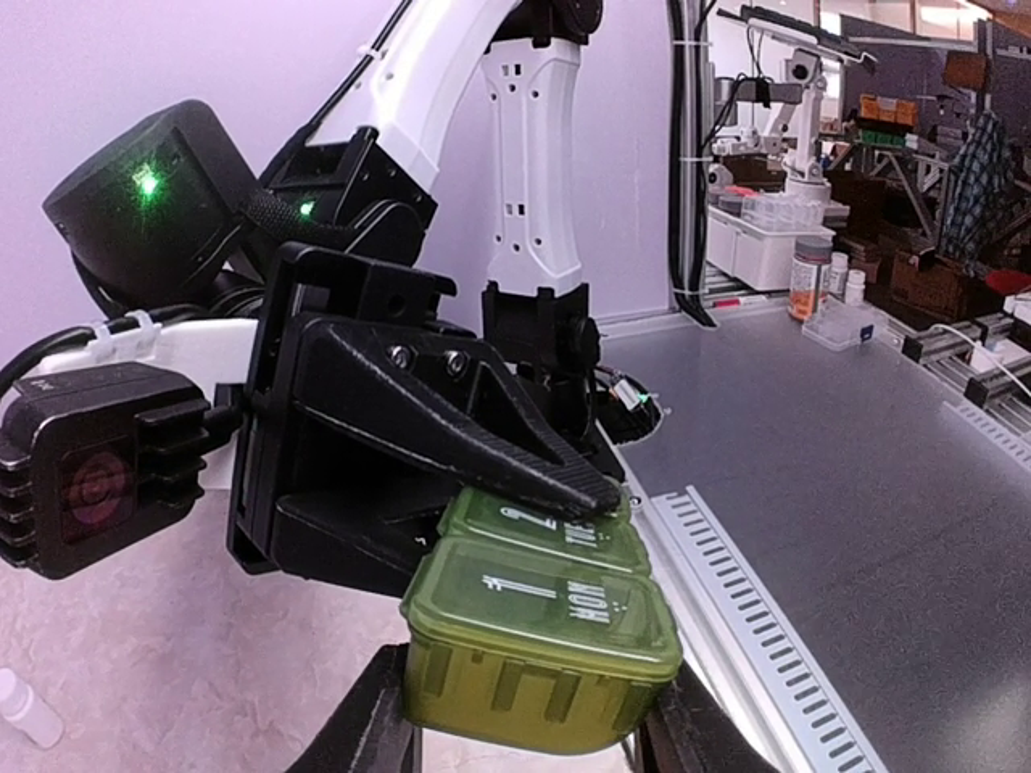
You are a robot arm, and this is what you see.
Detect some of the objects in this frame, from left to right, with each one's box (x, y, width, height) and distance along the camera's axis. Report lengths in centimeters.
white storage bin: [707, 208, 127, 83]; 74.9 cm
clear plastic container: [741, 193, 84, 41]; 72.8 cm
clear plastic container: [802, 298, 84, 53]; 66.0 cm
brown cardboard box: [826, 169, 60, 69]; 326.3 cm
white plastic bottle: [828, 251, 21, 47]; 73.3 cm
white plastic bottle: [844, 269, 21, 37]; 73.0 cm
brown cardboard box: [891, 250, 113, 72]; 245.3 cm
plaid shirt: [938, 111, 75, 164]; 201.7 cm

